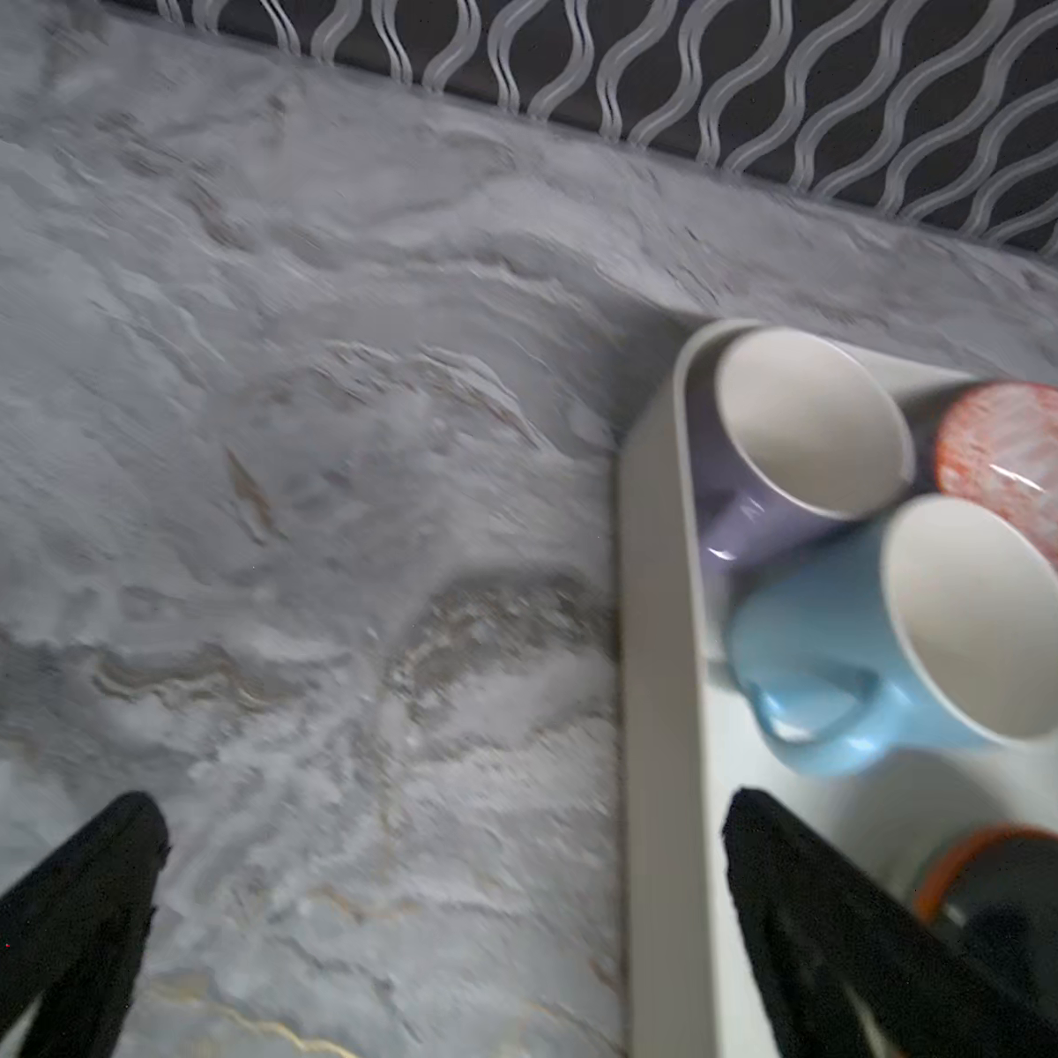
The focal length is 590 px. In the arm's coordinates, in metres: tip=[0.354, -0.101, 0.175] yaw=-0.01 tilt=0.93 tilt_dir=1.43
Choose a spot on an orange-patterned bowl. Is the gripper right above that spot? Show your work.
Orange-patterned bowl: pixel (1028, 453)
Where the gripper would land: (368, 817)
Error right in the image ≈ 0.313 m
Error up in the image ≈ 0.149 m
Image right, in the arm's axes = (cos(yaw), sin(yaw)) = (cos(-0.01), sin(-0.01)) = (1.000, -0.010)
Image up, in the arm's axes = (-sin(yaw), cos(yaw)) = (0.010, 1.000)
Move = error right × image right + error up × image up = 0.313 × (1.000, -0.010) + 0.149 × (0.010, 1.000) = (0.314, 0.146) m
Goal = tip + move = (0.354, -0.101) + (0.314, 0.146) = (0.668, 0.045) m
Distance to move = √(0.314² + 0.146²) = 0.346 m
Lined up (within 0.02 m)? 0.346 ≥ 0.02, so no
